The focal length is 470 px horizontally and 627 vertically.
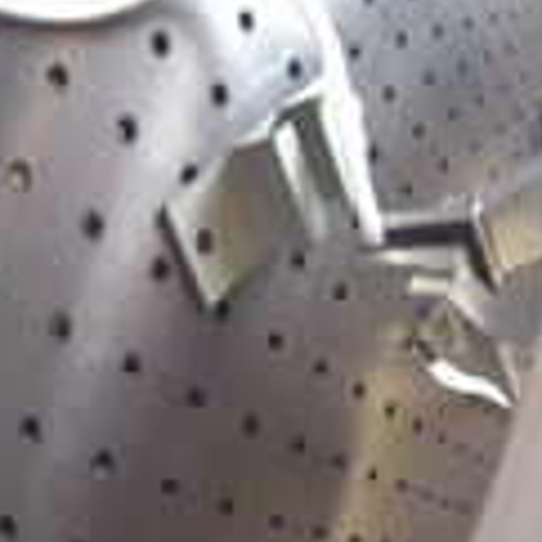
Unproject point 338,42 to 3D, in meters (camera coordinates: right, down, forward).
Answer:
(0.028, -0.071, 0.185)

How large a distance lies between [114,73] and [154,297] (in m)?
0.054

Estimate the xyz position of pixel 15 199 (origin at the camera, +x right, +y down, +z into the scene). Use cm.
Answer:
(-7.1, -1.5, 11.8)

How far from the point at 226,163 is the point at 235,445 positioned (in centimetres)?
7.4

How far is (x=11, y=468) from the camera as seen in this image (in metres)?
0.118

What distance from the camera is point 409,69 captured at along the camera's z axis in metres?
0.213

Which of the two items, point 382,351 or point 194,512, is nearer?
point 194,512

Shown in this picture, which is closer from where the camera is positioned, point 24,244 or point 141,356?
point 24,244

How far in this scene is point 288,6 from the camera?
6.69 inches

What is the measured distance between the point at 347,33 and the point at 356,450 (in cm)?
13.5

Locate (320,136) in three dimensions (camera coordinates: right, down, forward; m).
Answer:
(0.016, -0.033, 0.150)

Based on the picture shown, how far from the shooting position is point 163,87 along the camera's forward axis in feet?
0.467

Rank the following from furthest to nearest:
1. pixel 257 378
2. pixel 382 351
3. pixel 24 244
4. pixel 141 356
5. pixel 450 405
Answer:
1. pixel 450 405
2. pixel 382 351
3. pixel 257 378
4. pixel 141 356
5. pixel 24 244

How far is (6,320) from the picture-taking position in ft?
0.385

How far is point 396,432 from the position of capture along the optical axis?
215mm

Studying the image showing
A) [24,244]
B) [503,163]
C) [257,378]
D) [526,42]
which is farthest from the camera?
[526,42]

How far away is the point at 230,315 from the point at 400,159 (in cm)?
10.2

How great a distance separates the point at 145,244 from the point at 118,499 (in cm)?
6.2

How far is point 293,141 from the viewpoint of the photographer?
0.451 ft

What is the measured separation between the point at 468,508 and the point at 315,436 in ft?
0.478

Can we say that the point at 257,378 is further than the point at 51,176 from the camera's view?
Yes

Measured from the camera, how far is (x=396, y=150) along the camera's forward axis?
20.8 centimetres

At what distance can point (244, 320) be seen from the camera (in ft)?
0.536
